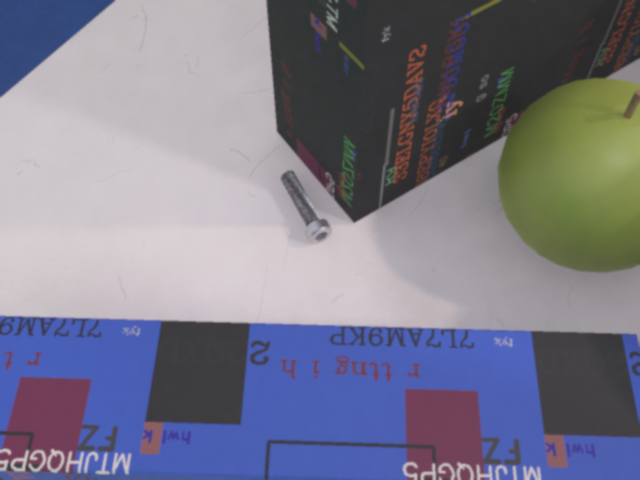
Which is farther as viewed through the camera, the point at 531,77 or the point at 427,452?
the point at 531,77

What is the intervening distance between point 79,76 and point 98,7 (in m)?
1.373

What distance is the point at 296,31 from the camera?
237mm

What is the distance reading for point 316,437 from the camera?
0.645 feet

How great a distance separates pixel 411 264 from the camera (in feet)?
0.882

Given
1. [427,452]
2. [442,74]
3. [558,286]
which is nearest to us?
[427,452]

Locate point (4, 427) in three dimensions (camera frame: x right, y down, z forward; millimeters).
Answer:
(-84, 50, 198)

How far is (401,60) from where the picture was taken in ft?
0.717

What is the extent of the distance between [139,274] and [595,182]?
0.510 feet

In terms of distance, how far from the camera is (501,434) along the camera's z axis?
0.646ft

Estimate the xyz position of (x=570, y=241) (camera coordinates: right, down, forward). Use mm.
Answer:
(78, 0, 233)

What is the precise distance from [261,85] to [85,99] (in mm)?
73

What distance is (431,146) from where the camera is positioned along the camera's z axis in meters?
0.269

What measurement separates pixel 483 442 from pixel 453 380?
1.8 cm

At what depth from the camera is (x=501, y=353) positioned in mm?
209

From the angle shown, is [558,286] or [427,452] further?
[558,286]

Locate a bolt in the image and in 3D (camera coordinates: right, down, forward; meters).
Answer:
(306, 209), at (-0.005, -0.011, 0.273)

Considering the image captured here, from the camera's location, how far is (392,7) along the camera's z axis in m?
0.198
